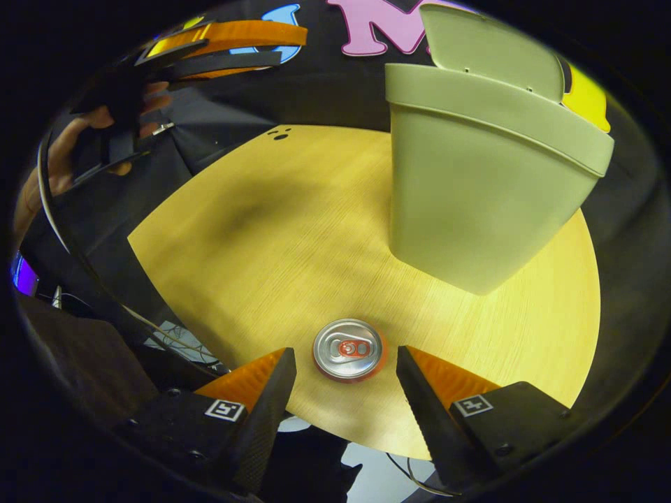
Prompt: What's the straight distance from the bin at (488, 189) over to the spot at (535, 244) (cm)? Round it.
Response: I'd say 7 centimetres.

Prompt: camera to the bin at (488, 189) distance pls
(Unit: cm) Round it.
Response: The depth is 14 centimetres.

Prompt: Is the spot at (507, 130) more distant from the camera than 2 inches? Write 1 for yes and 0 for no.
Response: 1

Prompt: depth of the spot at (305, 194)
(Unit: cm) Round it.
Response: I'd say 43 centimetres.

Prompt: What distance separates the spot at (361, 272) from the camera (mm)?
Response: 292 millimetres from the camera.

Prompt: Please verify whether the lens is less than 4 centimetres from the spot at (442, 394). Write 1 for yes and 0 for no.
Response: 0

